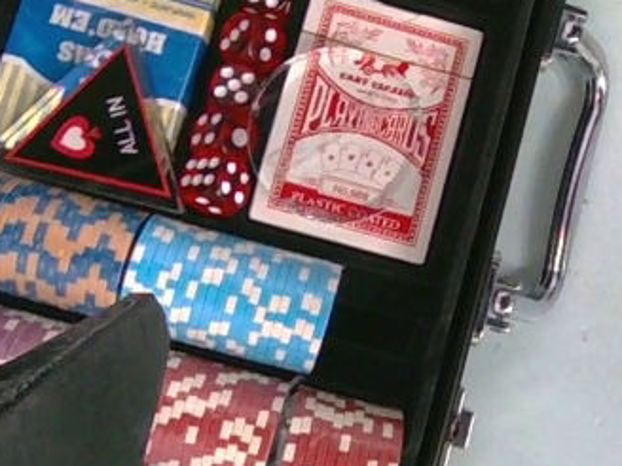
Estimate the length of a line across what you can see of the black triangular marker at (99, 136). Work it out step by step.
True size ≈ 4.8 cm
Edges: (11, 162), (149, 122)
Size in the image = √((149 − 11)² + (162 − 122)²) = 144 px
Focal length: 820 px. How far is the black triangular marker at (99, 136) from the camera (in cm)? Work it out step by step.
Depth = focal length × true size / size in the image = 820 × 4.8 / 144 = 27.3 cm
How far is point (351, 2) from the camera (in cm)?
30.1
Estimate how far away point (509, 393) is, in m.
0.319
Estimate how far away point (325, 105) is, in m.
0.293
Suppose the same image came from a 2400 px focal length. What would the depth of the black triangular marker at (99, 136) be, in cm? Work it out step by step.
Depth = focal length × true size / size in the image = 2400 × 4.8 / 144 = 80.0 cm
